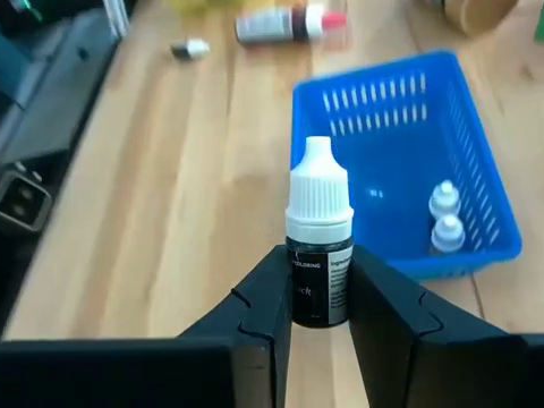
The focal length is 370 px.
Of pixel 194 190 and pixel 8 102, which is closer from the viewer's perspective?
pixel 194 190

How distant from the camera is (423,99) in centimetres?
26.7

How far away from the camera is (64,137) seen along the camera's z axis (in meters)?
2.111

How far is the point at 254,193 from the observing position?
0.307 metres

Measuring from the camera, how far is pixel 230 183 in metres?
0.321

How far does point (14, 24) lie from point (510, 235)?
0.831 meters

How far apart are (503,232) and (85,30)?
3347 mm

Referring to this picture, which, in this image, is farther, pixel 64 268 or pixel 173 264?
pixel 64 268

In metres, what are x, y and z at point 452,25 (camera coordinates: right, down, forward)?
(0.170, -0.167, 0.334)

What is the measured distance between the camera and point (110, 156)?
1.305ft

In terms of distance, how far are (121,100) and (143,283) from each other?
10.13 inches

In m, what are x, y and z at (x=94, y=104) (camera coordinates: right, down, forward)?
(-0.220, -0.123, 0.466)

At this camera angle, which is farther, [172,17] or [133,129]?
[172,17]

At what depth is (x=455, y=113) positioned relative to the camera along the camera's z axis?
0.770 feet

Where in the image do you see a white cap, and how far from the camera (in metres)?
[319, 195], 0.088 metres

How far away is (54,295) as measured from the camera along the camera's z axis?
0.320 m

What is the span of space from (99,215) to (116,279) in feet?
0.254

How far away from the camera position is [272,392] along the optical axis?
6.5 cm
